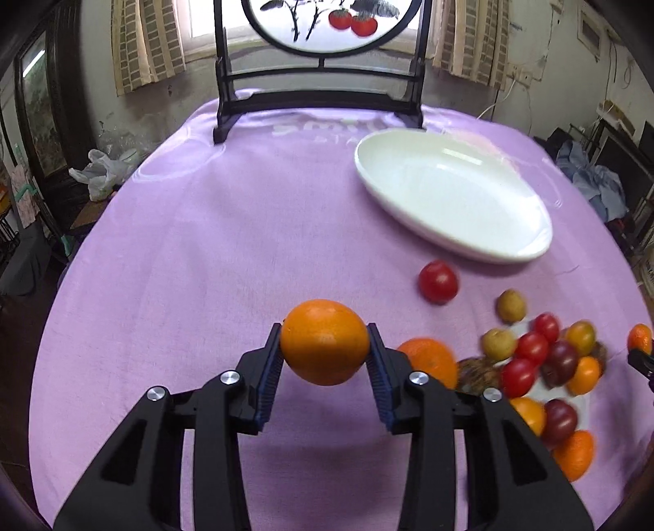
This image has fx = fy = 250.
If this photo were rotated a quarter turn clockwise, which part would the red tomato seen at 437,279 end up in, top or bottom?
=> bottom
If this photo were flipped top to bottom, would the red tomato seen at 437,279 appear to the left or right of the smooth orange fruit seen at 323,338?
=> right
